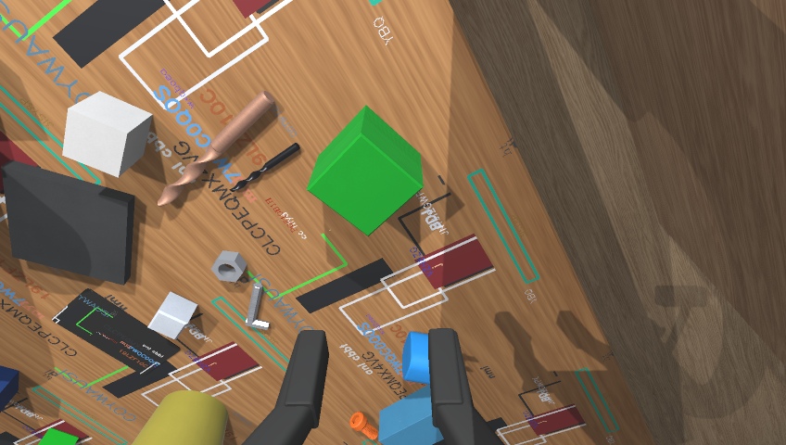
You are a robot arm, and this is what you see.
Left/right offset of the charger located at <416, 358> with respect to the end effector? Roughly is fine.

2 centimetres right.

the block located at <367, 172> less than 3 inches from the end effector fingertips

No.

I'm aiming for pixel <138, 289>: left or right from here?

Left.

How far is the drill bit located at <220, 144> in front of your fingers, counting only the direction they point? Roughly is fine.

14 centimetres.

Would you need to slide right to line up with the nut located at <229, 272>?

No.

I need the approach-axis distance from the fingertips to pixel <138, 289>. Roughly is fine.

14 centimetres.

